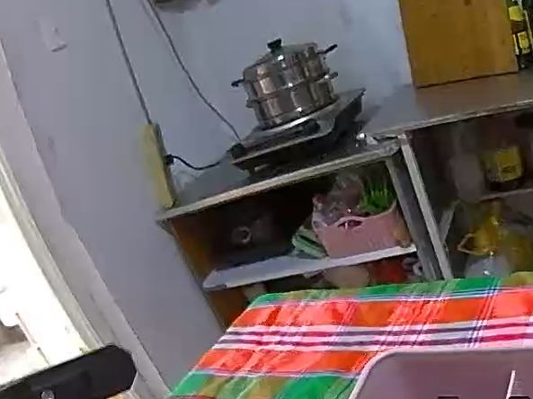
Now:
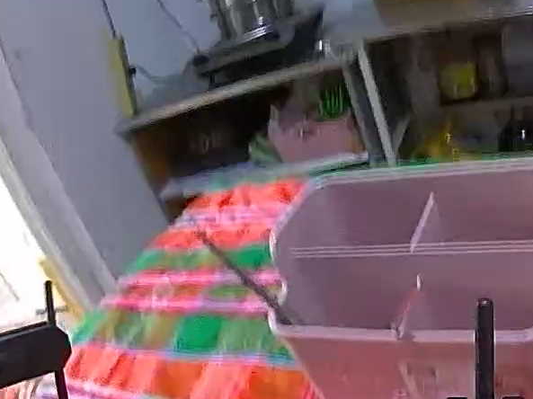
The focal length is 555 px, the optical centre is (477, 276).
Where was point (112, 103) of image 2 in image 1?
[150, 193]
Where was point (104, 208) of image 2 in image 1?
[146, 299]
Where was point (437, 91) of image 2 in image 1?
[481, 174]
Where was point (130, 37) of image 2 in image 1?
[166, 124]
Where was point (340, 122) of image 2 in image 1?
[385, 214]
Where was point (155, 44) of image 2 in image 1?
[192, 131]
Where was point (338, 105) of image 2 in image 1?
[383, 198]
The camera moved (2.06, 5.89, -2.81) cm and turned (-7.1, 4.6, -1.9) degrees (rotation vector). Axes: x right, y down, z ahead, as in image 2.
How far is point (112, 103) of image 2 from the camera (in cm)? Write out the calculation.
Match in image 1: (150, 193)
Lens distortion: too large to triangulate
Estimated depth ≈ 125.2 cm
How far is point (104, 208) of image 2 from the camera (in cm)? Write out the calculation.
Match in image 1: (146, 299)
Lens distortion: too large to triangulate
Estimated depth ≈ 126.2 cm
